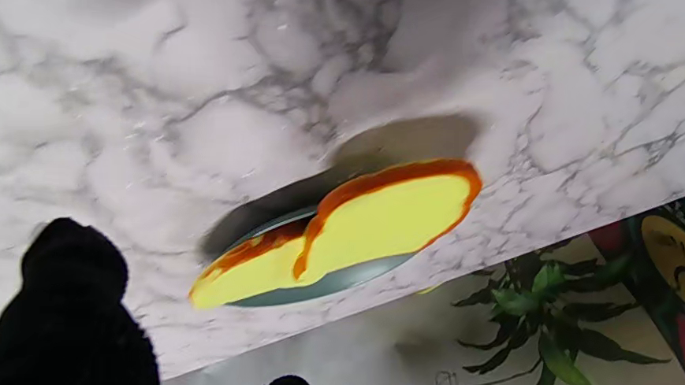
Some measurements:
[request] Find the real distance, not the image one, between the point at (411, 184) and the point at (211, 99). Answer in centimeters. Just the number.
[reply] 10.7
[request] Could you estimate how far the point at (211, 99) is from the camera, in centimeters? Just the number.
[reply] 17.8
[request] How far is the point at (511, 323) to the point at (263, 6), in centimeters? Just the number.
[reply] 79.4
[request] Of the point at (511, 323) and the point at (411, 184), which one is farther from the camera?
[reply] point at (511, 323)
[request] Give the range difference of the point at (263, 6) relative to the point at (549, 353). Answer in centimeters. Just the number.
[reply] -60.0
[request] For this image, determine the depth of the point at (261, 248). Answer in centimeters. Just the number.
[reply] 25.8
